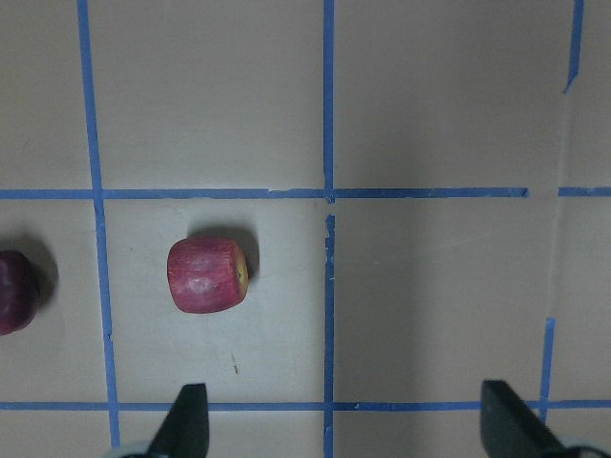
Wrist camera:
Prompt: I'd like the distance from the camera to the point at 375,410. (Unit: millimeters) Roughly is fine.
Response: 501

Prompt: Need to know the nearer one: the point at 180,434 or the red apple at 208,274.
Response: point at 180,434

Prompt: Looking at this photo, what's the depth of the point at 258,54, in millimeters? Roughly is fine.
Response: 441

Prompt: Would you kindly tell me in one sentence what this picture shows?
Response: A rounded red object that looks like an apple sits in one cell of a blue-lined grid, with a darker red rounded object partly visible at the left edge and dark gripper tips at the bottom.

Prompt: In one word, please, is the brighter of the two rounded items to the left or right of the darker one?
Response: Right

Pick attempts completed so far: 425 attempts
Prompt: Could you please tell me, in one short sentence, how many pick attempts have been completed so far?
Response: So far, 425 pick attempts have been completed.

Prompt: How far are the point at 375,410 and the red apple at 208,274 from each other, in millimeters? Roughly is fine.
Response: 250

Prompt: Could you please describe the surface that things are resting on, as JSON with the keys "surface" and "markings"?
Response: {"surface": "flat, light grey", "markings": "blue lines forming a grid"}

